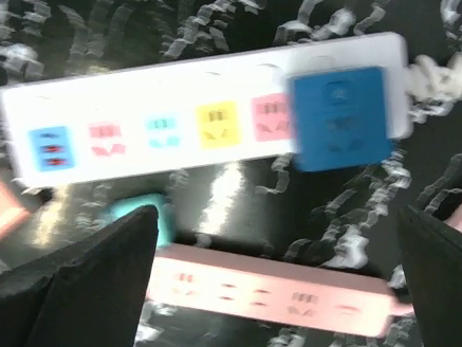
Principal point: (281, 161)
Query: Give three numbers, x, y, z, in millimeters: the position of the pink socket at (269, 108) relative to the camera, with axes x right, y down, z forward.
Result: (-9, -40, 312)
